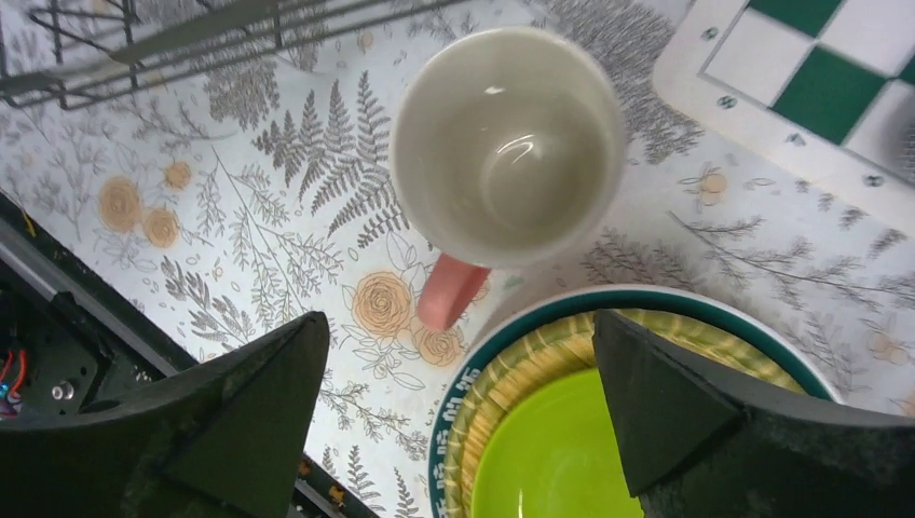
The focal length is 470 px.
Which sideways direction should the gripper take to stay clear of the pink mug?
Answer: left
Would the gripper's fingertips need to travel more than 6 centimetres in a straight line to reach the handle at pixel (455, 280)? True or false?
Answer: false
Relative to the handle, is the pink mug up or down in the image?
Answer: up
